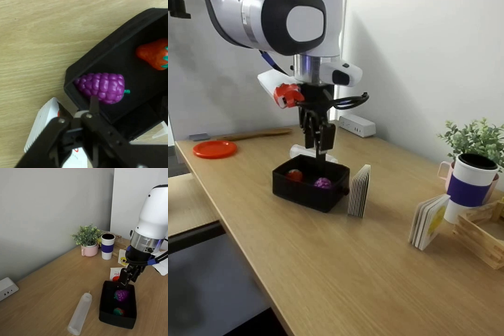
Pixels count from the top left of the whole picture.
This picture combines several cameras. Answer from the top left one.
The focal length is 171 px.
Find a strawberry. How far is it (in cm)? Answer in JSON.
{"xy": [155, 54], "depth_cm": 23.6}
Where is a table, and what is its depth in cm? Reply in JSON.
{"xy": [9, 58], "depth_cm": 25.8}
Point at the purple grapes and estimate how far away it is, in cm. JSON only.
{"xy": [103, 87], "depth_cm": 24.3}
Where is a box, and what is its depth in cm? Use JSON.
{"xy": [119, 40], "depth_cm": 20.9}
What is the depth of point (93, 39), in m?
0.262
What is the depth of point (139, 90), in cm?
29.8
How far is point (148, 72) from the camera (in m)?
0.286
